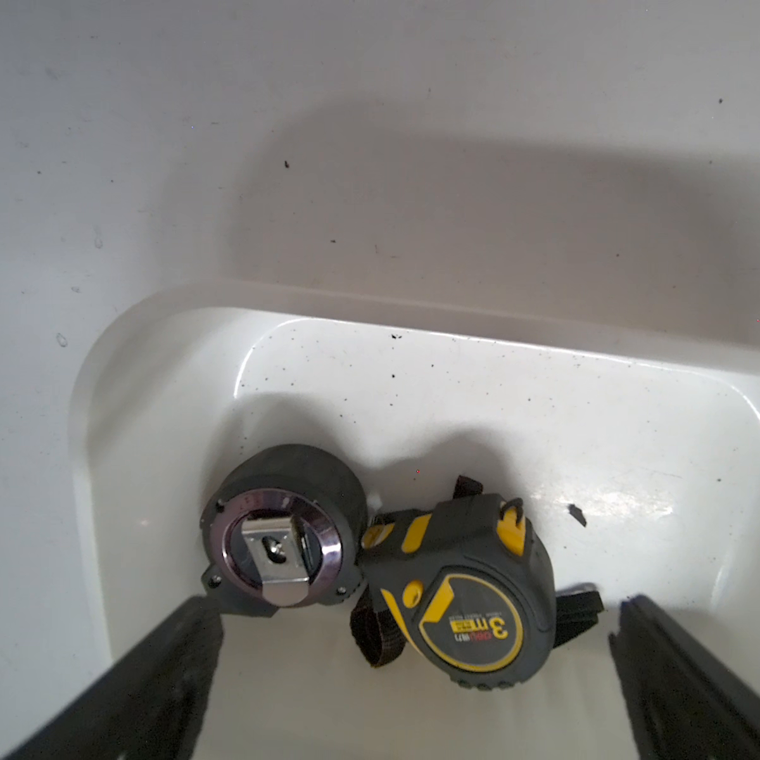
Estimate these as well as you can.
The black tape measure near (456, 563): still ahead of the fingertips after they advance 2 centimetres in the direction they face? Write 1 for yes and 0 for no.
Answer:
1
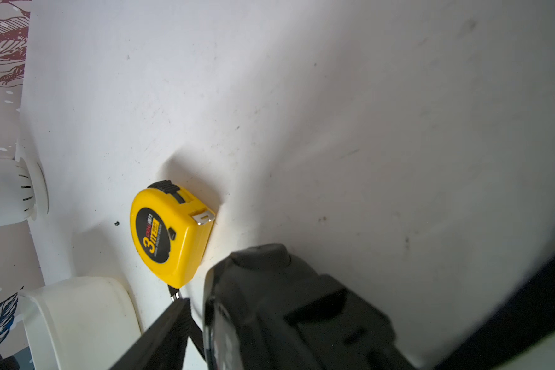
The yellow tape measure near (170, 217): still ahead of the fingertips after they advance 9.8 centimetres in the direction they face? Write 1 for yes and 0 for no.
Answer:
0
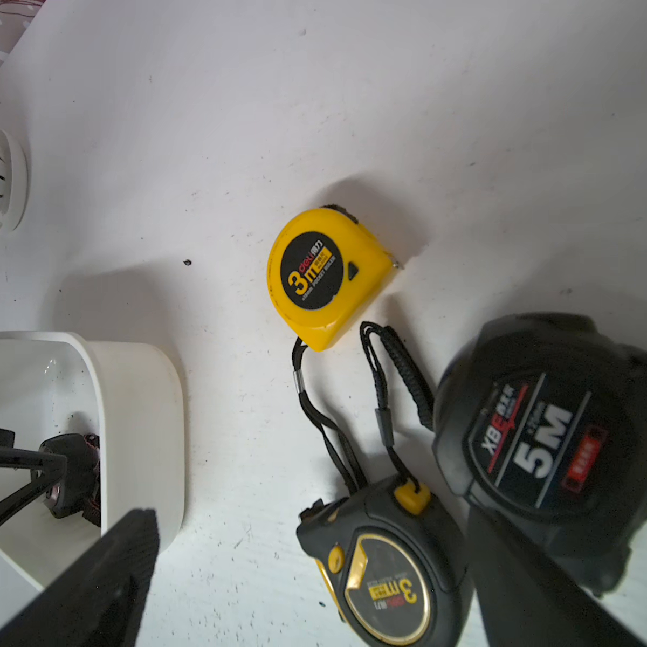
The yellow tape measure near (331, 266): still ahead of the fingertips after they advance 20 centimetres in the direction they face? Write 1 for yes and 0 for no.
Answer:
0
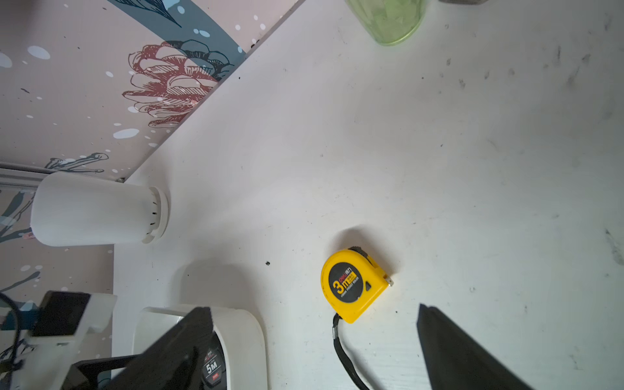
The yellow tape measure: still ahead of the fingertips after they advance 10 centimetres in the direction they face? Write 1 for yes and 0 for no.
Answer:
0
